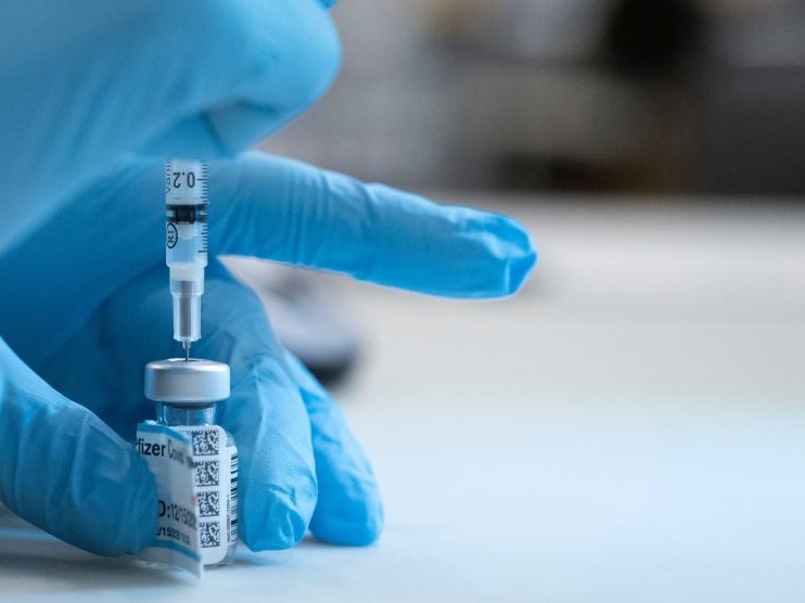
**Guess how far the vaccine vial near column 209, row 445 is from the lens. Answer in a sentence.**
The picture puts the vaccine vial near column 209, row 445 at a depth of 0.289m.

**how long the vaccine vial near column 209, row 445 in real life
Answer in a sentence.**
In real life, the vaccine vial near column 209, row 445 is about 0.034m long.

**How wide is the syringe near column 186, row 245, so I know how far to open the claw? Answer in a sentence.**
The real width of the syringe near column 186, row 245 is roughly 0.007m.

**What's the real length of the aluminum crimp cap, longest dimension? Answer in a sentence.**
The estimate for the length of the aluminum crimp cap is 0.014m.

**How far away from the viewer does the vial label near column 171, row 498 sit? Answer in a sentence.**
The depth at the vial label near column 171, row 498 is 0.293m.

